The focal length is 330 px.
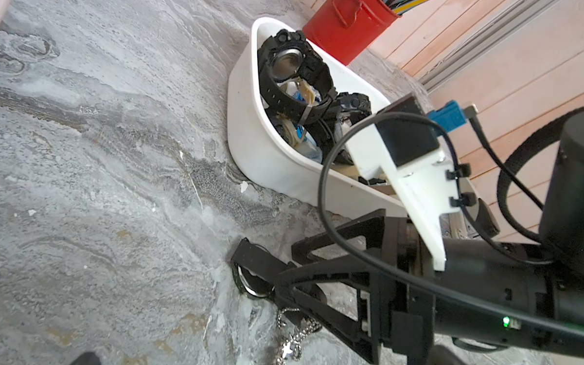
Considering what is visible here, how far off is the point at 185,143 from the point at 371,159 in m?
0.160

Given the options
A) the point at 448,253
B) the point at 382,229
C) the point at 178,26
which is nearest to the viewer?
the point at 448,253

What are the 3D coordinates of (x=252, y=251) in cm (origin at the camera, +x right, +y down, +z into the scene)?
(-3.1, 4.9, 24.5)

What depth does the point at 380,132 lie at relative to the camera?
0.175 meters

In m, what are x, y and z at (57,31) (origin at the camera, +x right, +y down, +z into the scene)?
(-0.178, -0.107, 0.231)

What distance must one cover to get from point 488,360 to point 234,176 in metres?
0.403

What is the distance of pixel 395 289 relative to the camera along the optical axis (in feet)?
0.631

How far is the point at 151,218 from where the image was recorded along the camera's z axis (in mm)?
220

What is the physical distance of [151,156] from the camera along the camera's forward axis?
24.1 cm

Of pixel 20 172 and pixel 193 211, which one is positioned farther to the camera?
pixel 193 211

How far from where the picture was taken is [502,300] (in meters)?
0.182

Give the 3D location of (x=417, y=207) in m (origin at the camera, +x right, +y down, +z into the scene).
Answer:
(0.064, 0.012, 0.176)

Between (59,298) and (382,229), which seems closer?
(59,298)

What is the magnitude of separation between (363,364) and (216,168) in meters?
0.207

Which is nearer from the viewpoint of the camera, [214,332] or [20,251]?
[20,251]

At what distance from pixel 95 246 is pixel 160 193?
0.184 ft

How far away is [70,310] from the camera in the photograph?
0.168m

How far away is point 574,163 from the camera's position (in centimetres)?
15.5

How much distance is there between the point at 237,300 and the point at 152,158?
117mm

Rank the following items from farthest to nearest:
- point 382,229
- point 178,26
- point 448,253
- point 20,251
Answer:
point 178,26
point 382,229
point 448,253
point 20,251

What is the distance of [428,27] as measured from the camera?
74.4 cm

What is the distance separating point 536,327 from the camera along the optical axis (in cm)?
16.4

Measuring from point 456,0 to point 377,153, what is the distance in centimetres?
69.6
